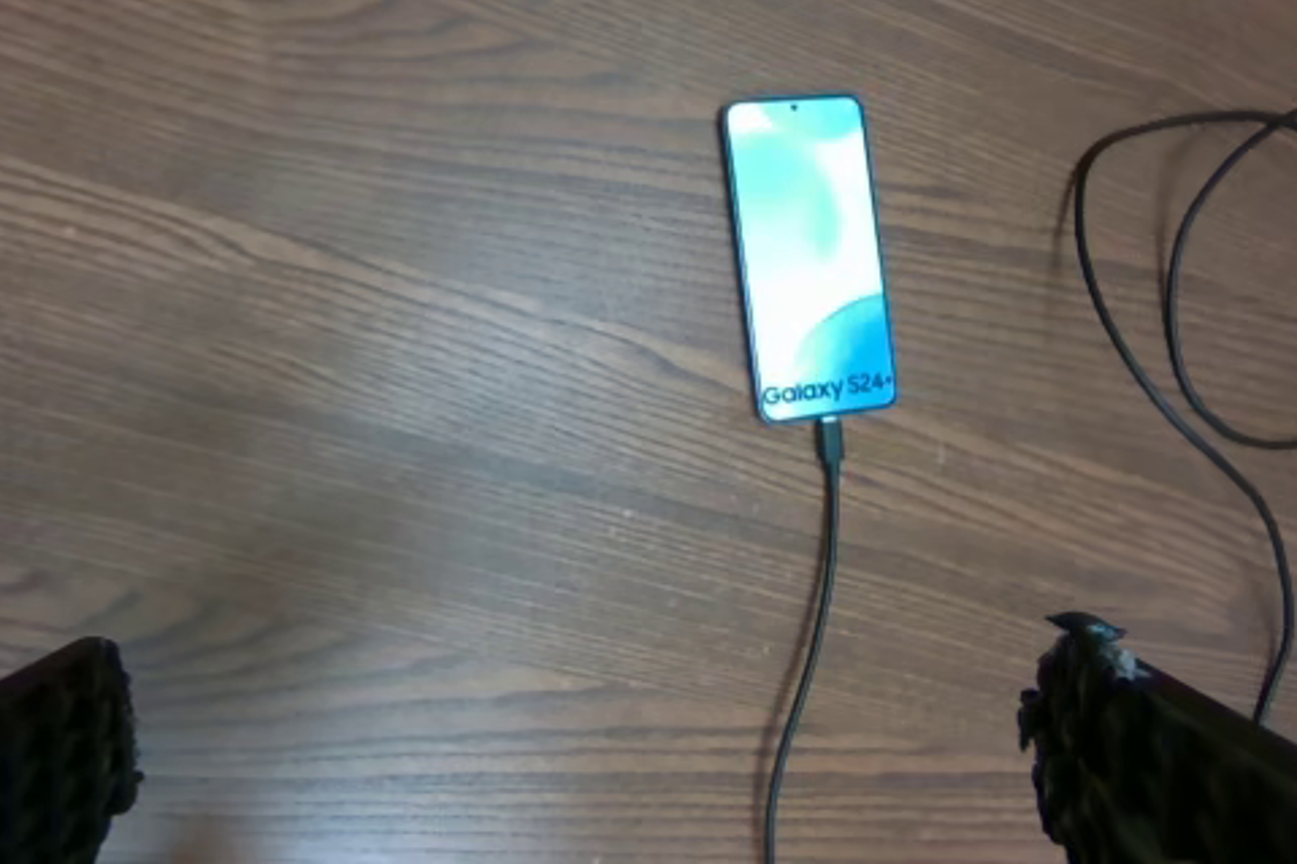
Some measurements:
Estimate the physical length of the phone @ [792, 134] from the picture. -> 15.5 cm
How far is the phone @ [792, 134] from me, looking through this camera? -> 42.9 cm
